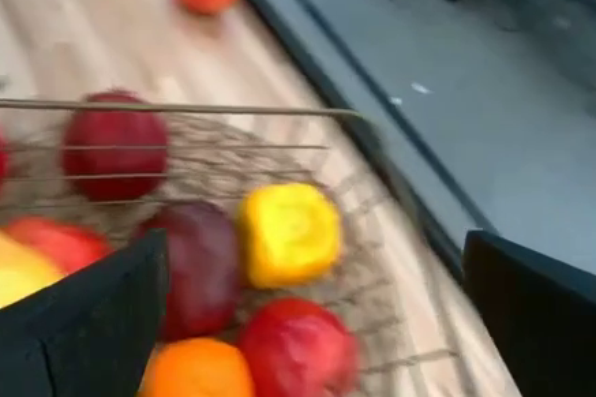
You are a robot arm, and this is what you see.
Which way and how far, horizontally and vertically, to line the fingers up with the orange fruit at pixel (197, 378)? Roughly is fine.
Left by 2 in; down by 5 in.
For this image, determine the depth of the orange fruit at pixel (197, 378). Roughly is fine.
10 in.
How far should I advance the hand so its fingertips are level with the basket at pixel (227, 160)? Roughly is fine.
11 in.
So is the basket at pixel (227, 160) left of the fingers, or right of them?
Left.
